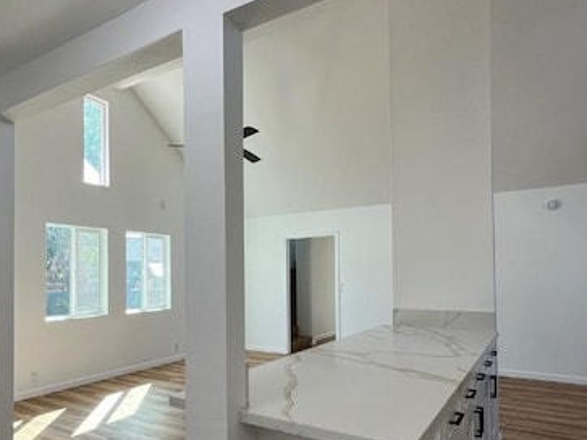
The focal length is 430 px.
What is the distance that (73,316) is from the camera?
518 centimetres

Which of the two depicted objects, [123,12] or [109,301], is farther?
[109,301]

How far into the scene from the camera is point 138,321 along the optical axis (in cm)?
599

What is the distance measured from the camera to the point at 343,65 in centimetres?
510

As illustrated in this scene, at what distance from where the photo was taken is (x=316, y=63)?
518 centimetres

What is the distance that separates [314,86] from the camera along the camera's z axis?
541 centimetres

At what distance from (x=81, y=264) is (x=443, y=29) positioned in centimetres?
483

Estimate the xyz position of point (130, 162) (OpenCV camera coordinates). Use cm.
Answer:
(-241, -81, 623)

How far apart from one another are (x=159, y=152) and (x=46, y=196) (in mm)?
2104

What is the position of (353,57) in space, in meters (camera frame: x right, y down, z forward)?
(0.63, -1.74, 4.99)

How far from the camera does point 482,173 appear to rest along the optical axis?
3410 mm

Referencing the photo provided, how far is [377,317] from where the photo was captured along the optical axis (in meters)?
6.58

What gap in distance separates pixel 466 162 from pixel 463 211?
371mm

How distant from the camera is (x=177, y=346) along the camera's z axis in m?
6.66

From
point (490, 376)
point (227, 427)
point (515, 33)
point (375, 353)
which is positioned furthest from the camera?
point (515, 33)

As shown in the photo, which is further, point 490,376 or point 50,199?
point 50,199

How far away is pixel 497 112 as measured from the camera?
4.89 meters

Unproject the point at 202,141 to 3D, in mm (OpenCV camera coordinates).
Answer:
(-316, -259, 1483)

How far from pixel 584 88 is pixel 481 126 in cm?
174

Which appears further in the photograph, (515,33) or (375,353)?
(515,33)

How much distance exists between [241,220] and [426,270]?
240 cm

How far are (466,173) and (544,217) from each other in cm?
277

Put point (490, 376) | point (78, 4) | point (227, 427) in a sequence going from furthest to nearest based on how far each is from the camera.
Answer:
point (490, 376), point (78, 4), point (227, 427)
